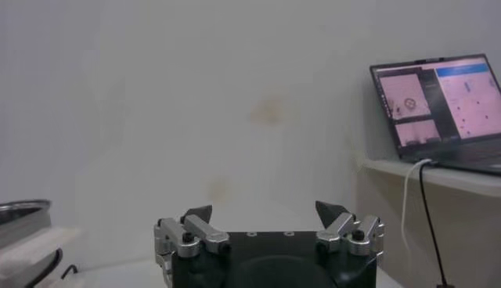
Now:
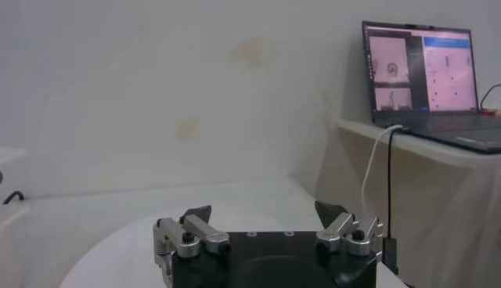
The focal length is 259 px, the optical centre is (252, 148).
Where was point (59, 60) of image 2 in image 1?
[107, 143]
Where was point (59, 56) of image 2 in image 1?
[107, 140]
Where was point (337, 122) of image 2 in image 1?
[363, 163]
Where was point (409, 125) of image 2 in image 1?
[438, 158]
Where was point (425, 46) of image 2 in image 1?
[439, 77]
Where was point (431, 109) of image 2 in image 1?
[462, 136]
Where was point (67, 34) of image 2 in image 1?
[113, 121]
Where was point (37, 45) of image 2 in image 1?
[90, 134]
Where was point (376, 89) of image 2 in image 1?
[397, 126]
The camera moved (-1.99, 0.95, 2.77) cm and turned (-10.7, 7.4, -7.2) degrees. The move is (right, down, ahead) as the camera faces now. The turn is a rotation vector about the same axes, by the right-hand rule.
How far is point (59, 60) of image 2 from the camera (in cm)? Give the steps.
In image 1: (107, 143)
Lens distortion: small
Without the rotation = (107, 143) rotated by (10.7, -7.4, 7.2) degrees = (59, 68)
Shift in y = 68 - 60 = 8 px, too small to triangulate
Depth by eye ~ 51.7 cm
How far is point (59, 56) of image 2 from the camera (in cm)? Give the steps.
In image 1: (107, 140)
Lens distortion: small
Without the rotation = (107, 140) rotated by (10.7, -7.4, 7.2) degrees = (59, 65)
Shift in y = 65 - 56 = 9 px, too small to triangulate
Depth by eye ~ 51.5 cm
